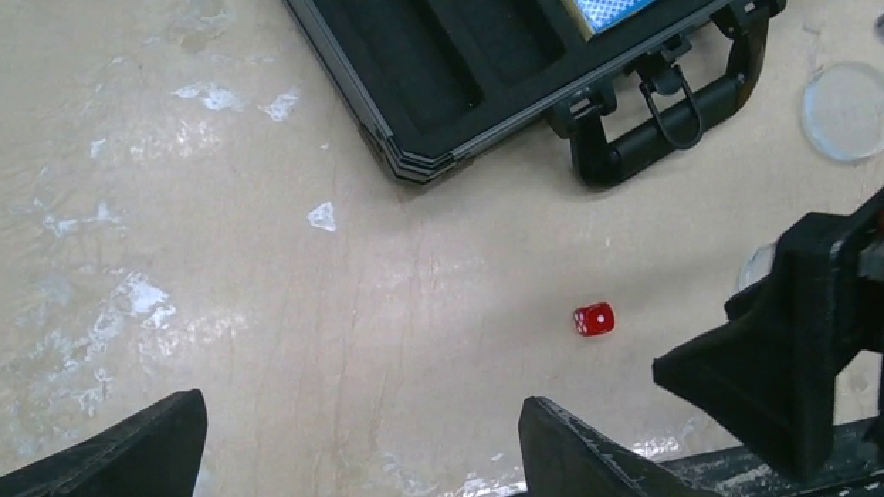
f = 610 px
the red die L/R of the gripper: right
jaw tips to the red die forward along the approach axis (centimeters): 15.4
